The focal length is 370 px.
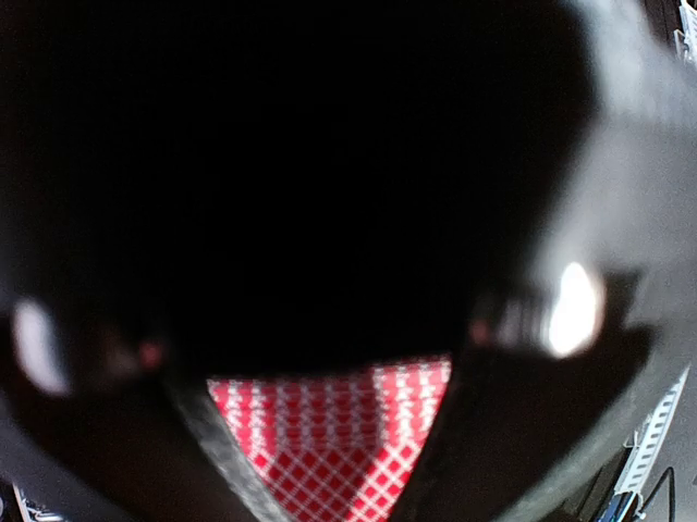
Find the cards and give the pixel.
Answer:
(339,430)

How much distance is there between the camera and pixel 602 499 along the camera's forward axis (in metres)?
0.238
